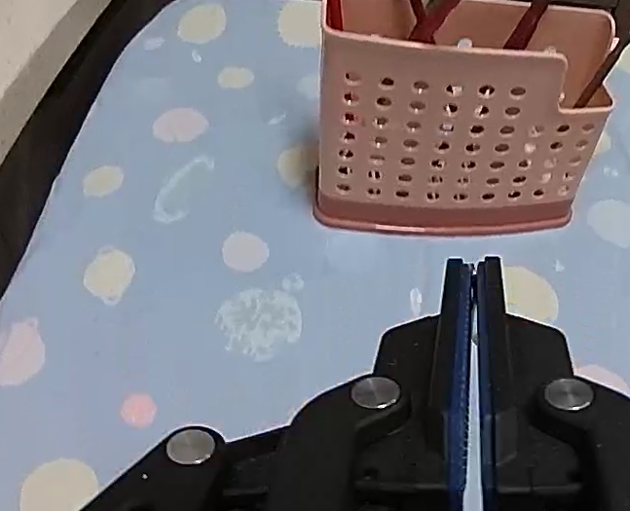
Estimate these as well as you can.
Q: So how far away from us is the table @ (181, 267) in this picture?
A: around 378 mm
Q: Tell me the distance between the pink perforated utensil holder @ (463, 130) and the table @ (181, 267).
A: around 195 mm
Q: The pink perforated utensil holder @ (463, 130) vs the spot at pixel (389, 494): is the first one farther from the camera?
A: yep
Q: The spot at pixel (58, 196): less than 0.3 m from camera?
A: nope
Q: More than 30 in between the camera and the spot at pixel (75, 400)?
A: nope
